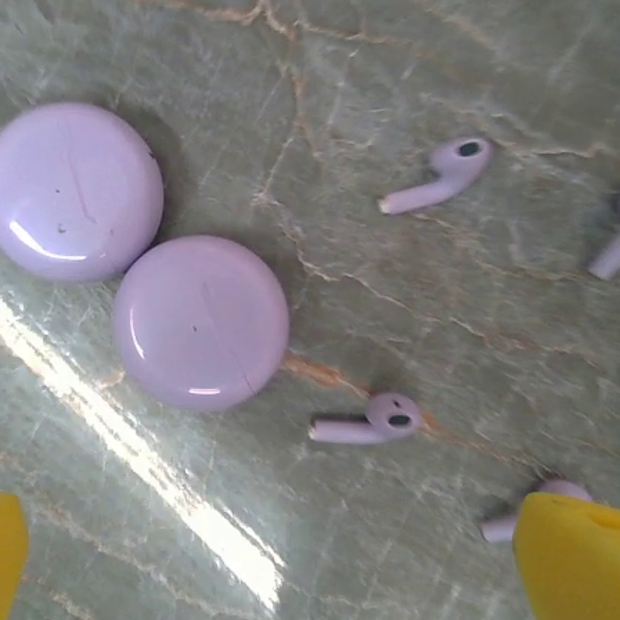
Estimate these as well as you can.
In photo terms, if a rope tied to the pale pink earbud at pixel (458, 159) is pulled rightwards, does the pale pink earbud at pixel (458, 159) move toward the centre or away from the centre? Return JSON. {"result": "away from the centre"}
Which side of the gripper, left or right, faces toward the pale pink earbud at pixel (458, 159) in the camera image? Return JSON. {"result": "right"}
